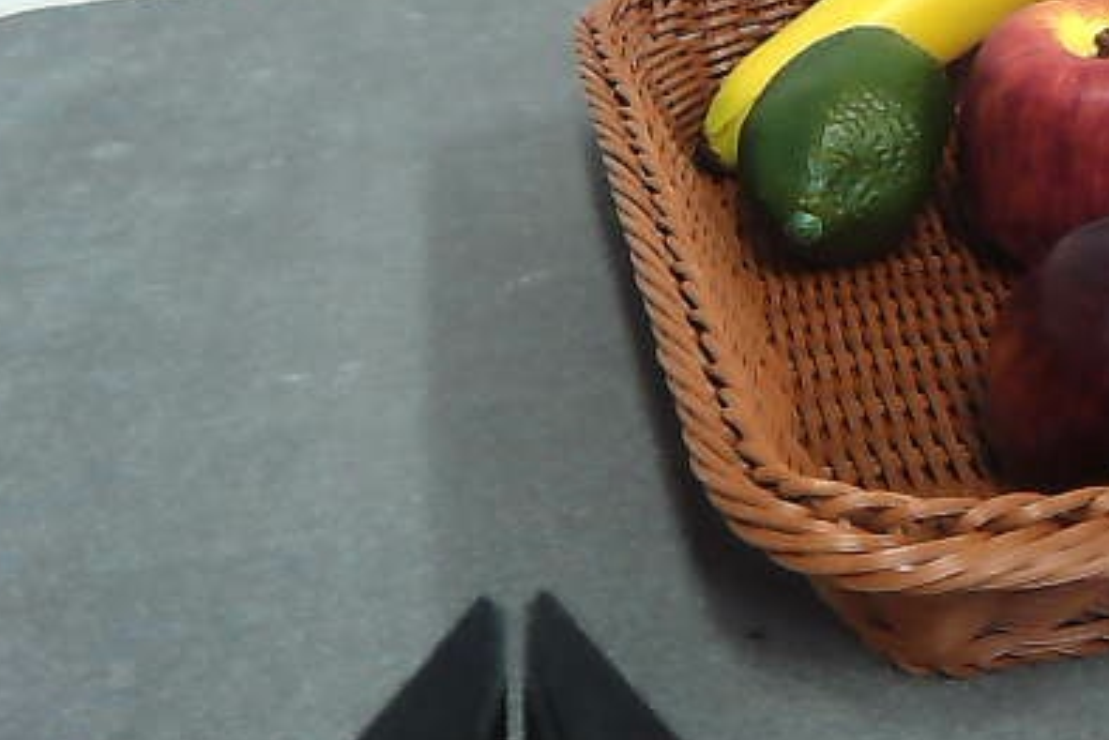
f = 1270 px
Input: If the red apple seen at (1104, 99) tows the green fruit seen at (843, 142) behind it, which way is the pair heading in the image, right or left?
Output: right
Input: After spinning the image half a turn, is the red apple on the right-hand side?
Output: no
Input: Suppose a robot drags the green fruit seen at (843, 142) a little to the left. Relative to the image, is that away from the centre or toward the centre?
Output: toward the centre
